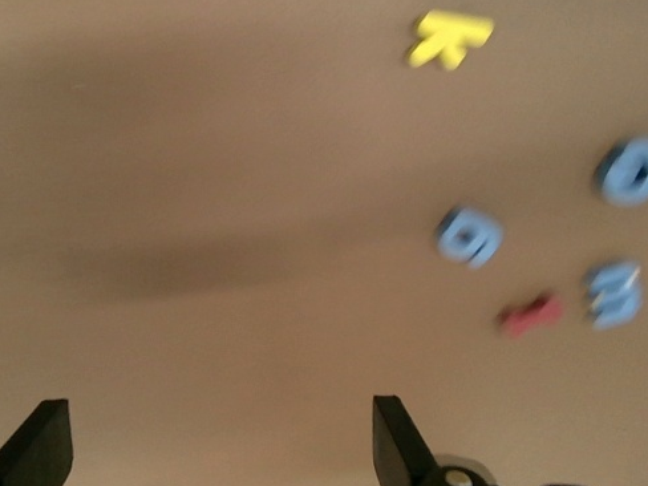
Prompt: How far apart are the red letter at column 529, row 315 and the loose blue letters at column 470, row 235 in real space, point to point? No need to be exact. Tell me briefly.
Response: They're about 3 inches apart.

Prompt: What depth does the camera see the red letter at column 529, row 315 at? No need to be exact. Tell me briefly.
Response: I'd estimate 12 inches.

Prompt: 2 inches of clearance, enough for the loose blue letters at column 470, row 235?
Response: Yes

